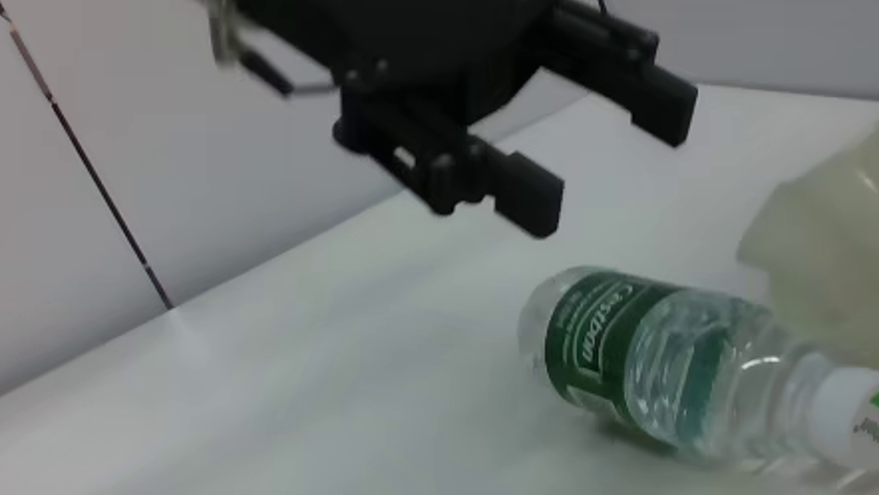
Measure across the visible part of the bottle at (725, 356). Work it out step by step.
Actual size ~ 6.0 cm
Edge pixels: (683, 451), (750, 303)
Size in pixels = sqrt((750 - 683)**2 + (451 - 303)**2) = 162 px
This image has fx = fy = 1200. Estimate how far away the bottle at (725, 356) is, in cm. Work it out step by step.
Distance from the camera = focal length * actual size / size in pixels = 1200 * 6.0 / 162 = 44.4 cm
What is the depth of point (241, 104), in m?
0.883
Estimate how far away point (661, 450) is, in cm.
48.2
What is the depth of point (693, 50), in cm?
87.2
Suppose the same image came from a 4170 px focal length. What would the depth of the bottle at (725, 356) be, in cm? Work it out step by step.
Distance from the camera = focal length * actual size / size in pixels = 4170 * 6.0 / 162 = 154.4 cm
